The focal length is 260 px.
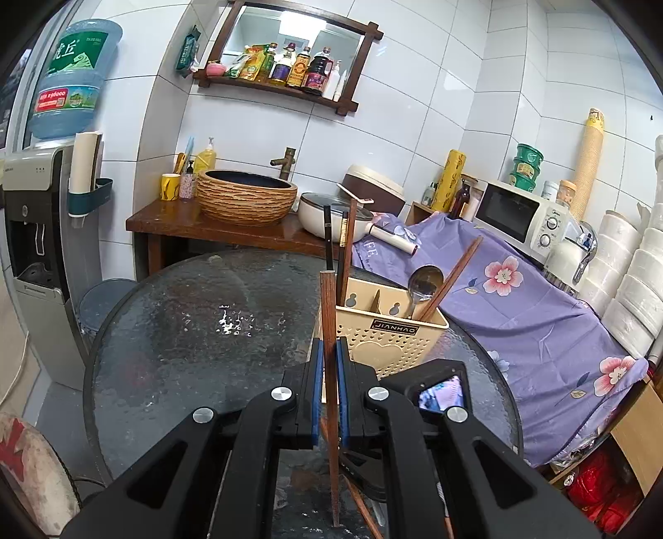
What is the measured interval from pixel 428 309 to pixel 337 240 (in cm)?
63.1

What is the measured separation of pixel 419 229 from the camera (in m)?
1.156

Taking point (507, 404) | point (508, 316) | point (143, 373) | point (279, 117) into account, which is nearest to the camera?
point (143, 373)

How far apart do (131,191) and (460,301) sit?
1.197 metres

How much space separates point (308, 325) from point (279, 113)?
1013 mm

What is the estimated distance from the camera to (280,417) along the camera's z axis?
7.1 cm

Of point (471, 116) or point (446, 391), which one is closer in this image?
point (446, 391)

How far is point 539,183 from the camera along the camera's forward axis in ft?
2.860

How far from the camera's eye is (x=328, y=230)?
268mm

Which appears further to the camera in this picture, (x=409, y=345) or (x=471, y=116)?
(x=471, y=116)

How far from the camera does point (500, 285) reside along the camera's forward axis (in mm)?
773

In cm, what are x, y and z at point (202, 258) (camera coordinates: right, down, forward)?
(-30.8, -4.9, 55.6)

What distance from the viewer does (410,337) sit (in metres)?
0.262

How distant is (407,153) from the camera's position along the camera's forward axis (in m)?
1.226

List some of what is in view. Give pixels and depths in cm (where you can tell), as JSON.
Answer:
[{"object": "cream utensil caddy", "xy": [390, 336], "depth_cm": 25.9}, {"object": "brown wooden chopstick", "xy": [328, 315], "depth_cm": 11.9}, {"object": "water dispenser", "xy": [37, 232]}, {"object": "purple floral cloth", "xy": [539, 299], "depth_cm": 62.9}, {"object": "round glass table", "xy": [187, 332]}, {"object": "steel spoon", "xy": [423, 286], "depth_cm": 29.9}]

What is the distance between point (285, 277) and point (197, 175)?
687 millimetres

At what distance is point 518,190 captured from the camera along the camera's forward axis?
0.819 metres

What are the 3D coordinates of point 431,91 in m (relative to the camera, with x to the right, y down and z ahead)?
(0.563, -1.052, 1.052)
